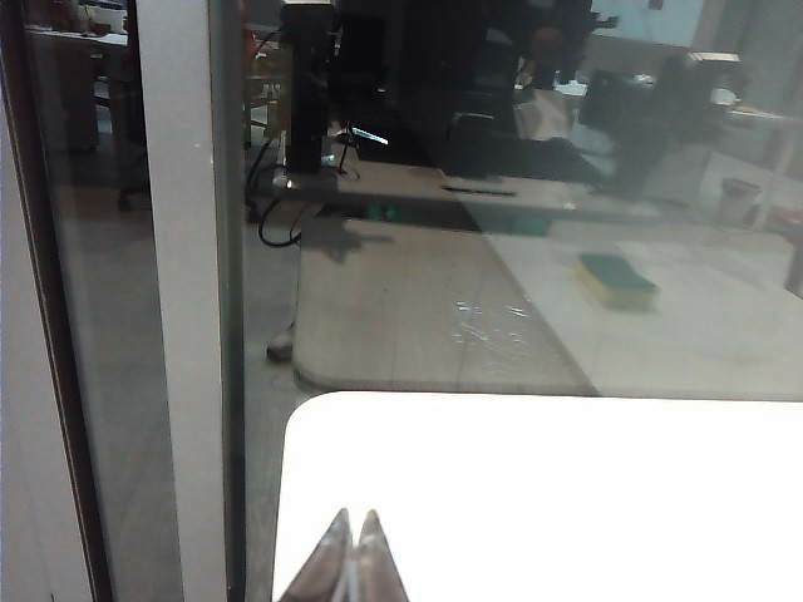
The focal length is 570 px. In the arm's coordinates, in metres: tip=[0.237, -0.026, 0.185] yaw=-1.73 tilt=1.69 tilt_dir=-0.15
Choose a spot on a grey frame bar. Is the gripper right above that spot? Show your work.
Grey frame bar: at (182, 302)
Spot straight below the gripper: below the picture
Offset right in the picture: about -0.134 m
Offset up in the picture: about 0.258 m
Picture right, in the arm's axes = (cos(yaw), sin(yaw)) = (cos(-1.73), sin(-1.73)) = (-0.159, -0.987)
Picture up, in the arm's axes = (-sin(yaw), cos(yaw)) = (0.987, -0.159)
Move = offset right * picture right + offset up * picture up = -0.134 * (-0.159, -0.987) + 0.258 * (0.987, -0.159) = (0.276, 0.091) m
Target = tip + move = (0.237, -0.026) + (0.276, 0.091) = (0.513, 0.065) m
Length of the move = sqrt(0.276^2 + 0.091^2) = 0.291 m
Lined up (within 0.02 m)? 0.291 >= 0.02, so no
